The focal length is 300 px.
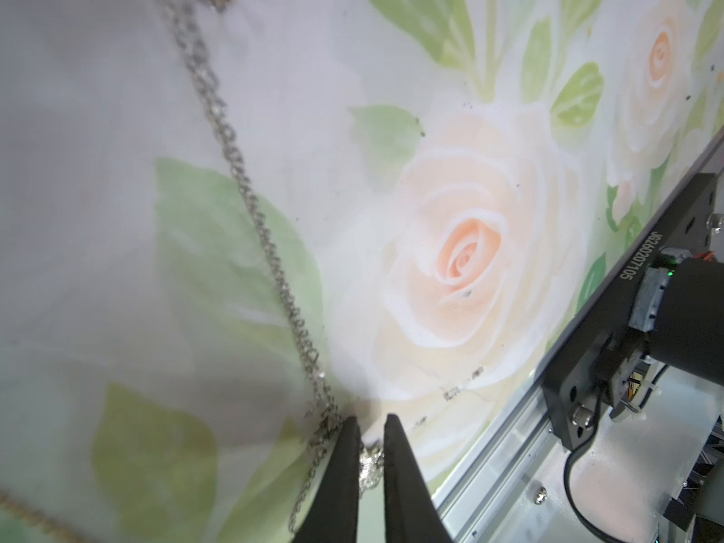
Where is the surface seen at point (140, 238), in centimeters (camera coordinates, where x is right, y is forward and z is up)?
(-4.4, 6.2, 0.6)

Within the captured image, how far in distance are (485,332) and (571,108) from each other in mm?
93

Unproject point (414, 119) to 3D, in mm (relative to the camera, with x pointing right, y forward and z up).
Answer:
(15, 86, 41)

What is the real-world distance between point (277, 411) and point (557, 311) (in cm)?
14.0

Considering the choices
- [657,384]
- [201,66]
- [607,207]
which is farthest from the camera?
[657,384]

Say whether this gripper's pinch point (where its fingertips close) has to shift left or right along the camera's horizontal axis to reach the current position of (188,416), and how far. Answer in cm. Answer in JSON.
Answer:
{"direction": "left", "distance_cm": 4.5}

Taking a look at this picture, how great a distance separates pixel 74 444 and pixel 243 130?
0.229ft

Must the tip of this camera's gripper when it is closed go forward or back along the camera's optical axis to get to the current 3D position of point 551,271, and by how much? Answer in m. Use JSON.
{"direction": "forward", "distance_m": 0.043}

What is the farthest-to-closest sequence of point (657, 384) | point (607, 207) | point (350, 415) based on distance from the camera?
point (657, 384), point (607, 207), point (350, 415)

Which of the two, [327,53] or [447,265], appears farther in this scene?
[447,265]

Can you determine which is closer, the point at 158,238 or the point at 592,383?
the point at 158,238

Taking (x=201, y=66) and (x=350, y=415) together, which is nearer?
(x=201, y=66)

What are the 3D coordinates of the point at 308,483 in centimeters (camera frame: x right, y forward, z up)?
(-1.6, 9.7, -6.2)

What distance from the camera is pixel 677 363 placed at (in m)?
0.17

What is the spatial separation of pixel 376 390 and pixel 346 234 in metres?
0.05

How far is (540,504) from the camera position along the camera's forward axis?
189 mm

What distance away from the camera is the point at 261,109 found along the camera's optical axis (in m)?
0.07

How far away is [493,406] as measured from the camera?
14.0cm

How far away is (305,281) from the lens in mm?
81

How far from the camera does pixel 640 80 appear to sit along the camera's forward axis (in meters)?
0.14

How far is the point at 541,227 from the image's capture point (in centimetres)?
12.7

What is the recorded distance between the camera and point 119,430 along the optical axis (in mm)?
69

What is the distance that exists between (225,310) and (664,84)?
0.770ft

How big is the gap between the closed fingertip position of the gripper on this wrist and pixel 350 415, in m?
0.009

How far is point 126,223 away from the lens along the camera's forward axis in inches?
2.39

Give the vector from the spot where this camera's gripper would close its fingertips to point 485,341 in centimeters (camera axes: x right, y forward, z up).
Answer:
(4.8, 2.9, 2.0)
